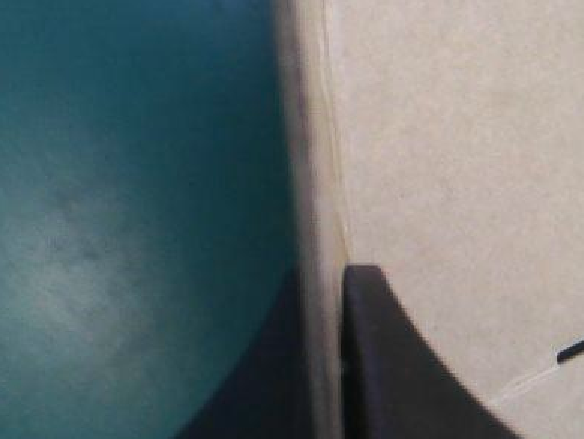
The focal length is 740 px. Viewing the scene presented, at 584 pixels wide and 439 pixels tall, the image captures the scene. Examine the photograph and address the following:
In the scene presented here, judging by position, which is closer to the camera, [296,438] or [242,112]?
[296,438]

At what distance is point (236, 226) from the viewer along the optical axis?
241 mm

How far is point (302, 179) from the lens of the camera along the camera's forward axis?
23.9cm

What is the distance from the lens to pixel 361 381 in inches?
3.45

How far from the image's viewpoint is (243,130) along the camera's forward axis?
23.3 centimetres

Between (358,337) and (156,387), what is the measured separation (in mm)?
172

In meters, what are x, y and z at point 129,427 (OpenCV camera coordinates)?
(-0.053, 0.067, 0.258)

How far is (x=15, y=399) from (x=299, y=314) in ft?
0.606

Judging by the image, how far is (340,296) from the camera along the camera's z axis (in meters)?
0.108

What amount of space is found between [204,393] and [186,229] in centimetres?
5.5

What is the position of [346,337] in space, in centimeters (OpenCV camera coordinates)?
(0.7, 1.6, 10.3)

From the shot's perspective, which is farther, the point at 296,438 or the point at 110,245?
the point at 110,245

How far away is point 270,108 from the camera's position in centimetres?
23.1

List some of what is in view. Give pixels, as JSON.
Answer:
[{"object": "box", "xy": [545, 75]}]

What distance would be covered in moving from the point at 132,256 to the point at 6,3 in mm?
86

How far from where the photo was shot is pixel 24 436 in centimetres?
25.9

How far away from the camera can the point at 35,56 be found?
0.743 ft
